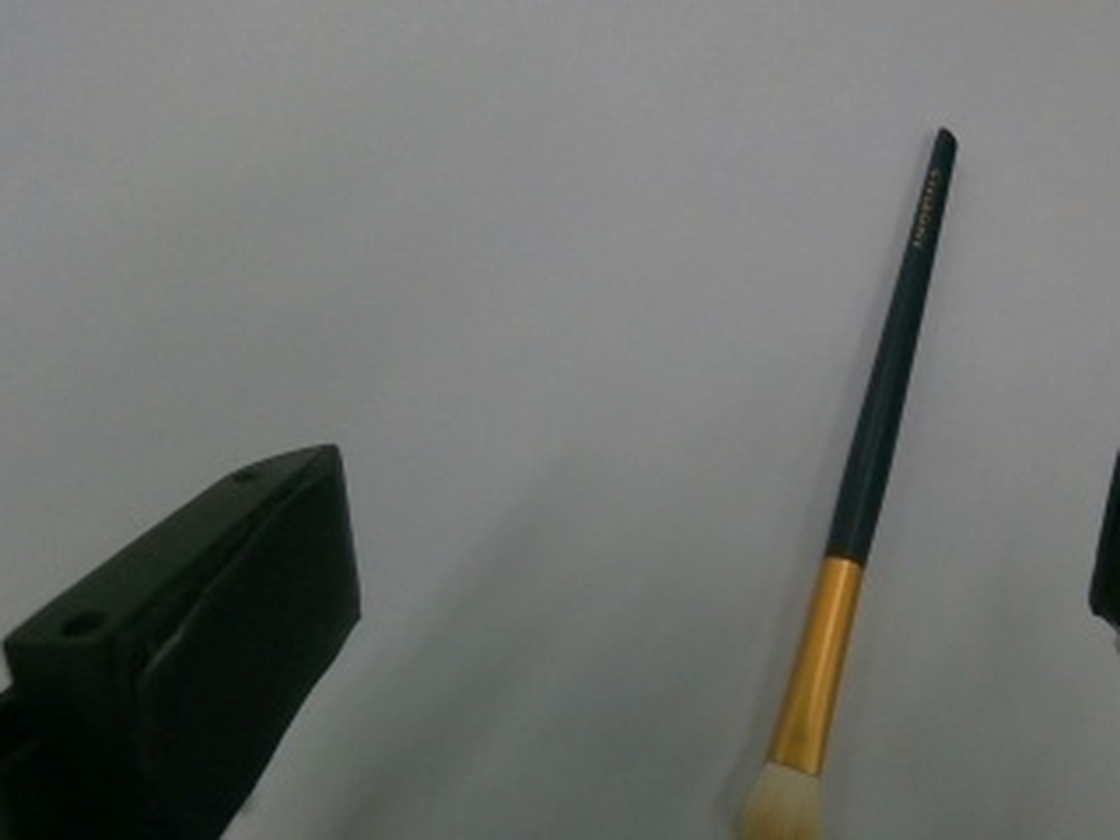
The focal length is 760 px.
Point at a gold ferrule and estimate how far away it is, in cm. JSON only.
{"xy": [799, 743], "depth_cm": 12.3}
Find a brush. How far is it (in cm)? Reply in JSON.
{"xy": [792, 796], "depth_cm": 12.0}
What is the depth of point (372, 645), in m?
0.13
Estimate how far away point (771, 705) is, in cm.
13.1
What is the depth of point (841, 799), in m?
0.13
